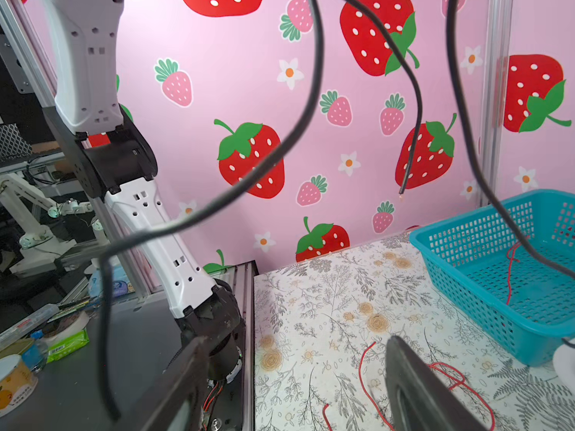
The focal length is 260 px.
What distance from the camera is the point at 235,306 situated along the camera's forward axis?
410 millimetres

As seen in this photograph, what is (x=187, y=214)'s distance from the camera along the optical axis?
68.3 cm

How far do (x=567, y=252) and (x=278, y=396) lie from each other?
0.62 meters

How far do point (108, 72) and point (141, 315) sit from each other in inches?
21.36

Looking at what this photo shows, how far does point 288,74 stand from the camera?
59.0 cm

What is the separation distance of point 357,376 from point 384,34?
665mm

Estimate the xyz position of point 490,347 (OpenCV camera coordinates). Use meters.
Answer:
(0.312, 0.188, 0.388)

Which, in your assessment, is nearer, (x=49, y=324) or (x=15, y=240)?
(x=49, y=324)

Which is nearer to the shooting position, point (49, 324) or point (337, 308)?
point (337, 308)

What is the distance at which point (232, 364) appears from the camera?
440 mm

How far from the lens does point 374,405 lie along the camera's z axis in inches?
14.23

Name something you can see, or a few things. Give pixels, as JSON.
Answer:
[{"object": "red cable", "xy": [510, 276]}]

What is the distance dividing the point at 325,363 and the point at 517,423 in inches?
9.74

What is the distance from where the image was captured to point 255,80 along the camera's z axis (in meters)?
0.59

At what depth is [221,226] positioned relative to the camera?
2.317 ft

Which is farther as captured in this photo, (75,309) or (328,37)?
(75,309)

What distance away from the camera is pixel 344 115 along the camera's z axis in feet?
2.09

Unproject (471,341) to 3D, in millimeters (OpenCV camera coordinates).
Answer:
(293, 187, 403)
